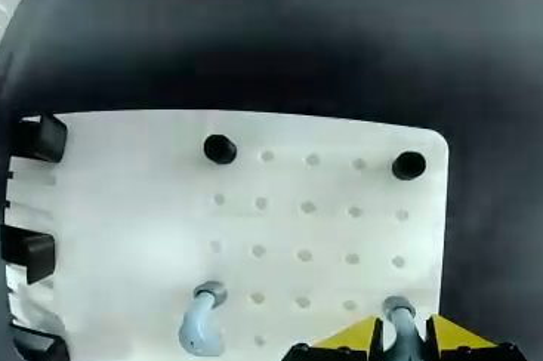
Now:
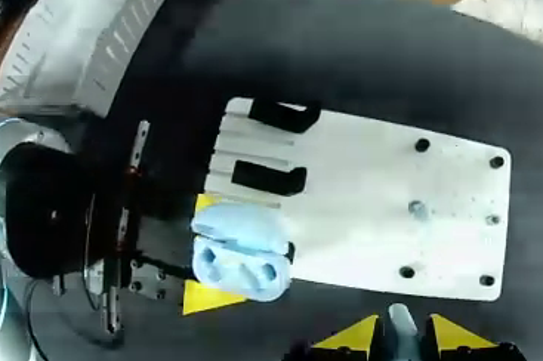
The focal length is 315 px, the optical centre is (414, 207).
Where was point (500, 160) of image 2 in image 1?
[418, 158]
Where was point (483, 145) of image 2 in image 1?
[379, 127]
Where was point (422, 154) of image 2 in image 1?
[226, 167]
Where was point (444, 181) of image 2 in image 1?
[276, 224]
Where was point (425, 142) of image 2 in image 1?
[222, 142]
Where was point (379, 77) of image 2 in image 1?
[181, 25]
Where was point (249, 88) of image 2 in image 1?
[39, 98]
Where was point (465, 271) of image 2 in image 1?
out of view
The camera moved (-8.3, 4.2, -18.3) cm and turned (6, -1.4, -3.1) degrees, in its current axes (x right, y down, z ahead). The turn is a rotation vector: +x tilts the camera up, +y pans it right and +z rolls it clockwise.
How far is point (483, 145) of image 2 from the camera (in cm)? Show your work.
Same point in image 1: (379, 127)
Lens distortion: small
With the camera's turn undone = (379, 127) rotated by (-6, 1.4, 3.1) degrees = (391, 160)
Shift in x = 391 - 483 = -92 px
Pixels from centre = 391 - 414 = -23 px
Depth = (focal length × move right - pixels from centre × move ahead) / shift = (315 × (-8.3) - (-23) × (-18.3)) / (-92) = (-2614.5 - 420.9) / (-92) = -3035.4 / (-92) = 33.0 cm
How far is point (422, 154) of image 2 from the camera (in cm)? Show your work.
Same point in image 1: (226, 167)
Lens distortion: too large to triangulate
Depth ≈ 30.1 cm
